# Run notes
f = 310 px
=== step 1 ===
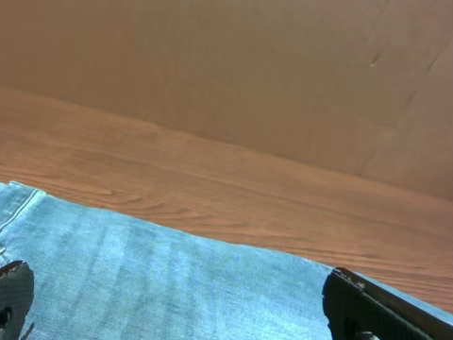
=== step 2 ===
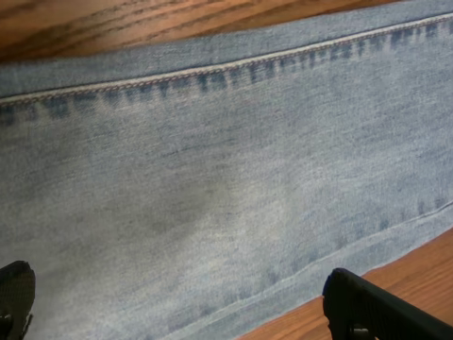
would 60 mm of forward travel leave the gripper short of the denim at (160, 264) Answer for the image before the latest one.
yep
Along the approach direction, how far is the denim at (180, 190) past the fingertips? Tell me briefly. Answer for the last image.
Looks like 77 mm.
